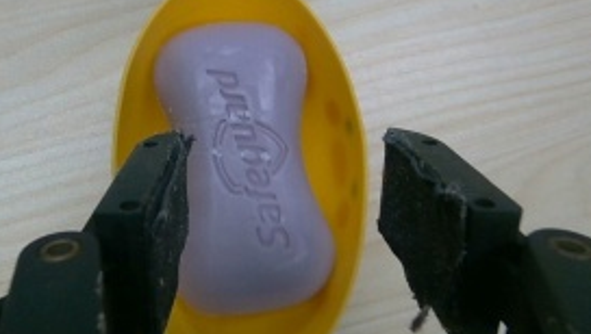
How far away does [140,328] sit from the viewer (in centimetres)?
7.5

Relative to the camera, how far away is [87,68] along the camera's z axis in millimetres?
187

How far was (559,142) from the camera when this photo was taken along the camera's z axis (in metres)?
0.228

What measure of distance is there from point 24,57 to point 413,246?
0.565ft

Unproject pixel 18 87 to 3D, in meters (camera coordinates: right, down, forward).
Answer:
(-0.113, -0.032, 0.181)

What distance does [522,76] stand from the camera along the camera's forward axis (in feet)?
0.751

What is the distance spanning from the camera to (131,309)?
74 mm

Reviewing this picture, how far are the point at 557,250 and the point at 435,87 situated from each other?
0.517 feet

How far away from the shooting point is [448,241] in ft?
0.263

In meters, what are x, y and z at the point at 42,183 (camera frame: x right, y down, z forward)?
(-0.100, 0.007, 0.179)

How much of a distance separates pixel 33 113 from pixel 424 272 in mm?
164

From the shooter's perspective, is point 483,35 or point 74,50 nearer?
point 74,50

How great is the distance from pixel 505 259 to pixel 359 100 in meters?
0.141

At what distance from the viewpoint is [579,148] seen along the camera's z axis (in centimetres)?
23.0

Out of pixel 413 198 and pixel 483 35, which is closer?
pixel 413 198

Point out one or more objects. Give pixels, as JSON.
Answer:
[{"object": "yellow oval dish", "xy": [340, 142]}]

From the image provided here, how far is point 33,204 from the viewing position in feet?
0.581

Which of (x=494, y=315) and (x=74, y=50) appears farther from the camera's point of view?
(x=74, y=50)
